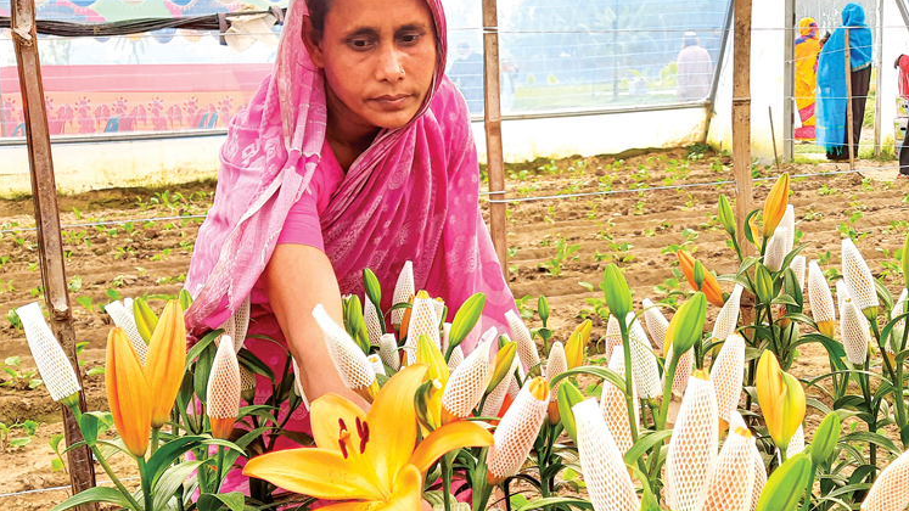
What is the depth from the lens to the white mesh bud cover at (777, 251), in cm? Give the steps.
Edges: (786, 227), (768, 270)
Physical size across the view ~ 6.0 cm
Size in pixels = sqrt((786 - 768)**2 + (270 - 227)**2) = 47 px
Focal length ~ 930 px
Depth = focal length * physical size / size in pixels = 930 * 6.0 / 47 = 118.7 cm
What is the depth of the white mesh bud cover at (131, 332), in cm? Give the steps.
Edges: (105, 305), (145, 362)
Physical size across the view ~ 7.0 cm
Size in pixels = sqrt((145 - 105)**2 + (362 - 305)**2) = 70 px
Depth = focal length * physical size / size in pixels = 930 * 7.0 / 70 = 93.0 cm
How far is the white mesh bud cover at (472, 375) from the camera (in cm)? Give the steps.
Edges: (490, 327), (453, 419)
Physical size across the view ~ 7.7 cm
Size in pixels = sqrt((490 - 453)**2 + (419 - 327)**2) = 99 px
Depth = focal length * physical size / size in pixels = 930 * 7.7 / 99 = 72.3 cm
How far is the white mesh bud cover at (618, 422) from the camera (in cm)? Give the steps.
Edges: (605, 381), (628, 449)
Physical size across the view ~ 5.8 cm
Size in pixels = sqrt((628 - 605)**2 + (449 - 381)**2) = 72 px
Depth = focal length * physical size / size in pixels = 930 * 5.8 / 72 = 74.9 cm
